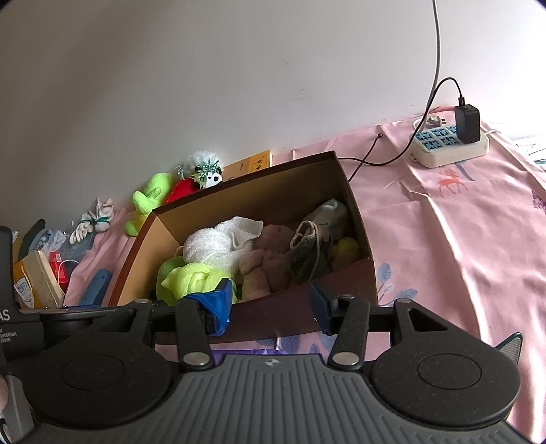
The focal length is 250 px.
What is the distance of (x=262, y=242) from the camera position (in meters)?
0.327

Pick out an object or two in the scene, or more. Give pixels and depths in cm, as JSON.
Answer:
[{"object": "charger", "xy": [468, 124], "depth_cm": 31.7}, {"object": "pink plush", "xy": [270, 263], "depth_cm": 29.8}, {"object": "brown cardboard box", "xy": [143, 260], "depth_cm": 35.2}, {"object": "small panda toy", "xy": [210, 178], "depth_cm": 57.7}, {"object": "lime-and-yellow plush", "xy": [150, 198], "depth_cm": 56.4}, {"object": "white towel", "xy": [218, 244], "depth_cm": 32.1}]

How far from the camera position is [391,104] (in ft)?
1.725

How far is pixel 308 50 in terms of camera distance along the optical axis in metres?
0.459

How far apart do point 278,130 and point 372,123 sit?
23.5cm

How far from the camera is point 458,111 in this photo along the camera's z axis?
32.5 centimetres

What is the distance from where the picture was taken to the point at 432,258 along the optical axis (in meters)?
0.271

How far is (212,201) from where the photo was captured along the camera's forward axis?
391mm

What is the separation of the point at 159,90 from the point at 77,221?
1.994 ft

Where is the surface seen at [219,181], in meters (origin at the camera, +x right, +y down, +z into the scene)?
(-0.125, -0.096, 0.587)

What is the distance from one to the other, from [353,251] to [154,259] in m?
0.301

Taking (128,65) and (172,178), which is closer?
(128,65)

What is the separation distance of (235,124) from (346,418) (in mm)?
615

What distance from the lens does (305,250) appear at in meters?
0.247

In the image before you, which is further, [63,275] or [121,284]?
[63,275]

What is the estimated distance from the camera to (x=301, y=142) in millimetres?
606

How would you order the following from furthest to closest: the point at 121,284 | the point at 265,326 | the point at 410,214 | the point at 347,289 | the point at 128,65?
the point at 128,65, the point at 410,214, the point at 121,284, the point at 265,326, the point at 347,289

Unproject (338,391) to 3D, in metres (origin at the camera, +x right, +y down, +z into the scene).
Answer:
(0.014, 0.037, 0.045)
